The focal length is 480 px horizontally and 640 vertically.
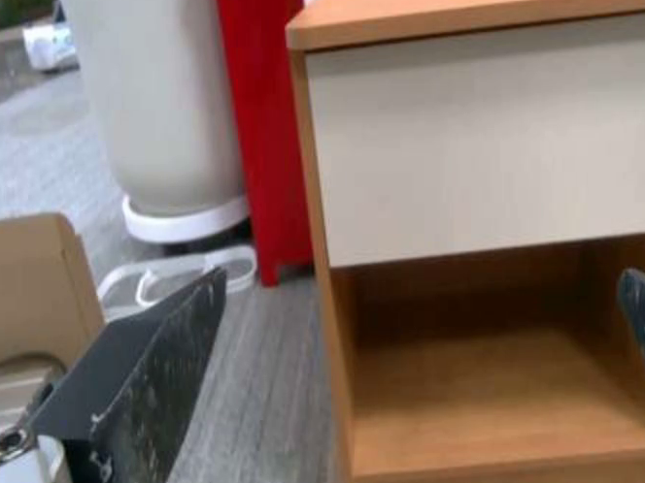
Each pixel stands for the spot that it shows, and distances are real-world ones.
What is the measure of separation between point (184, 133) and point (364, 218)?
2.247 ft

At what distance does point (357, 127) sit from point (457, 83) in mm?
84

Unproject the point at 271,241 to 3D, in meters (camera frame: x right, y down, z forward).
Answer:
(-0.101, 0.001, 0.988)

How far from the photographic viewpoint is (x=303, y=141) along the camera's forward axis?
405mm

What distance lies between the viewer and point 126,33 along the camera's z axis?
0.939 m

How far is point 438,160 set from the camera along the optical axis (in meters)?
0.399

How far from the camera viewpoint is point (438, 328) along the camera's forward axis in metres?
0.697

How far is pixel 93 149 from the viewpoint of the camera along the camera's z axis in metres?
1.971

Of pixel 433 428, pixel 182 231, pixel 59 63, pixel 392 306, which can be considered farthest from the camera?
pixel 59 63

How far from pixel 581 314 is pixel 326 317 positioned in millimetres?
434

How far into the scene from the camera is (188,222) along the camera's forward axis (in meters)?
1.078

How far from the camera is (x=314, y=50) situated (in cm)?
37.8

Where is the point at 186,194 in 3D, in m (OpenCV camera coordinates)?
(-0.290, -0.075, 1.063)

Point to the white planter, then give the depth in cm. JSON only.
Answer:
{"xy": [154, 80], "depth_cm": 97.0}

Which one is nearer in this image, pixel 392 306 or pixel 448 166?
pixel 448 166

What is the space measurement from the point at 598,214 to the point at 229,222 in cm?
84.3

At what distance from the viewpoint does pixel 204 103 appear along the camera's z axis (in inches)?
39.61

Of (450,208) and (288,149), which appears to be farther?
(288,149)
